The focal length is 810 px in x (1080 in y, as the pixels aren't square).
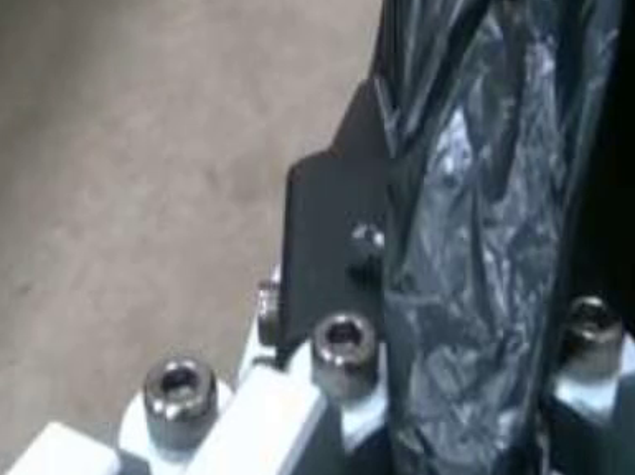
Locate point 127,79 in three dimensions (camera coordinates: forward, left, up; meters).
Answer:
(0.573, 0.137, 0.085)

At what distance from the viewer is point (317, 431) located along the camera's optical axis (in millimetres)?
90

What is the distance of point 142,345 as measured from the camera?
0.48m

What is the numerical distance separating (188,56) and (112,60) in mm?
55

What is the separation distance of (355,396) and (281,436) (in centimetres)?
1.6

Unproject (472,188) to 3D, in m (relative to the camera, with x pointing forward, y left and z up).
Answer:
(0.102, -0.020, 0.005)

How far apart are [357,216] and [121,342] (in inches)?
15.04

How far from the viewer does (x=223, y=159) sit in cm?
53.5

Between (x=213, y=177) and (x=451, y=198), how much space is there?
0.44 meters

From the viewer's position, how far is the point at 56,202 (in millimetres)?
526

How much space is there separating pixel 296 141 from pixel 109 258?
13.2 cm

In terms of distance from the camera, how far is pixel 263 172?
20.73 inches

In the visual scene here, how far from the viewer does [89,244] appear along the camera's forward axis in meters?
0.52

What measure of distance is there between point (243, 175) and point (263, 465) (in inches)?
17.69

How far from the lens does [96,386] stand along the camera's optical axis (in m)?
0.48

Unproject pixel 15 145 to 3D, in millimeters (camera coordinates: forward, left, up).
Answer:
(547, 208, 47)

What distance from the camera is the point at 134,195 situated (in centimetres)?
53.0

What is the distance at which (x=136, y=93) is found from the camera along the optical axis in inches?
22.39
